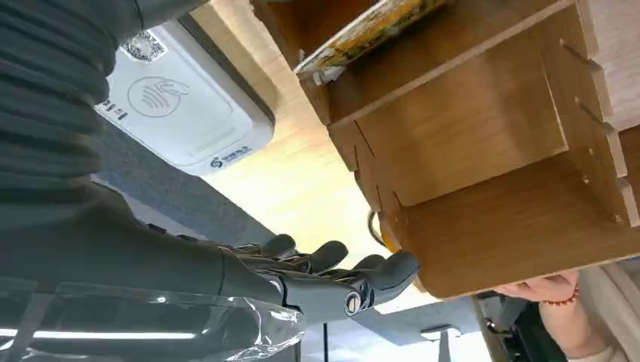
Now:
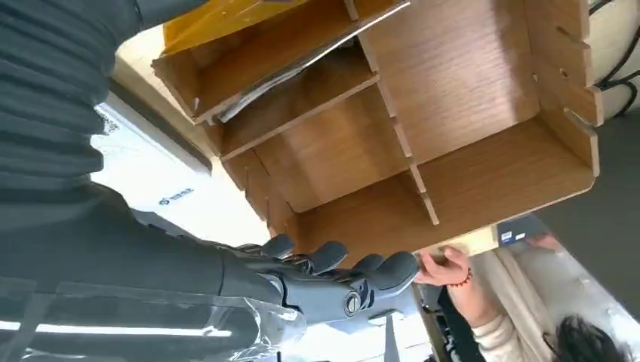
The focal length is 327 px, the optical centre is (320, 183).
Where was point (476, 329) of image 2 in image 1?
[574, 361]
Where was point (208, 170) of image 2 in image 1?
[271, 124]
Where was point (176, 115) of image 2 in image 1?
[237, 48]
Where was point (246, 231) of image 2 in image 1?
[309, 213]
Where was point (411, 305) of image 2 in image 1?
[471, 321]
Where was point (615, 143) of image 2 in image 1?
out of view
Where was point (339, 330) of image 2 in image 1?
[389, 341]
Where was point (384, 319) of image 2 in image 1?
[438, 334]
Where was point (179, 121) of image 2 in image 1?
[240, 55]
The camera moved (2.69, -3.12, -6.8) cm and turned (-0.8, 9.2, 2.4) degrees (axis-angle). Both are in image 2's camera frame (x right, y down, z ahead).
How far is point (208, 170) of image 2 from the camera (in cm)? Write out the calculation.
In image 1: (271, 124)
Lens distortion: small
Without the rotation = (271, 124) rotated by (0.8, -9.2, -2.4) degrees = (213, 120)
Disparity in y = 120 - 170 = -50 px
Pixels from centre = 120 - 183 = -63 px
Depth = (focal length × move down - pixels from centre × move ahead) / disparity = (327 × (-3.12) - (-63) × (-6.8)) / (-50) = (-1020.24 - 428.4) / (-50) = -1448.64 / (-50) = 29.0 cm
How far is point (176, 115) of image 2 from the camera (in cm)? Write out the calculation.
In image 1: (237, 48)
Lens distortion: small
Without the rotation = (237, 48) rotated by (0.8, -9.2, -2.4) degrees = (171, 40)
Disparity in y = 40 - 115 = -75 px
Pixels from centre = 40 - 183 = -143 px
Depth = (focal length × move down - pixels from centre × move ahead) / disparity = (327 × (-3.12) - (-143) × (-6.8)) / (-75) = (-1020.24 - 972.4) / (-75) = -1992.64 / (-75) = 26.6 cm
